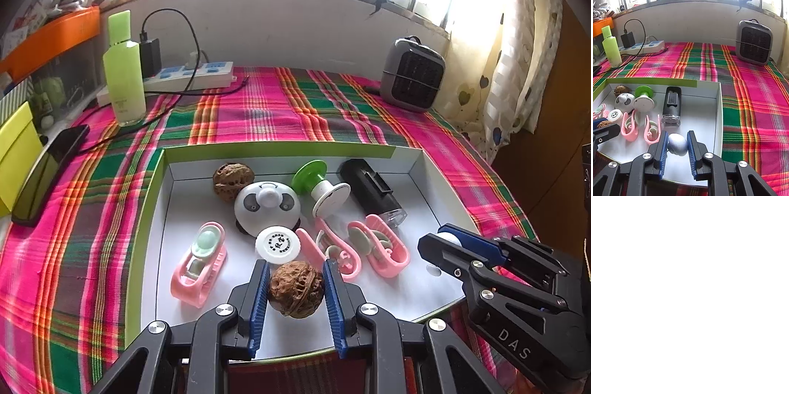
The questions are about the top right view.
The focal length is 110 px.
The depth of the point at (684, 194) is 9.1 cm.
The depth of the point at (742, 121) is 16.3 cm.
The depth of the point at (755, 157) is 12.0 cm.
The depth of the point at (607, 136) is 10.1 cm.
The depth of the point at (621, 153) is 12.1 cm.
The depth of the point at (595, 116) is 14.1 cm.
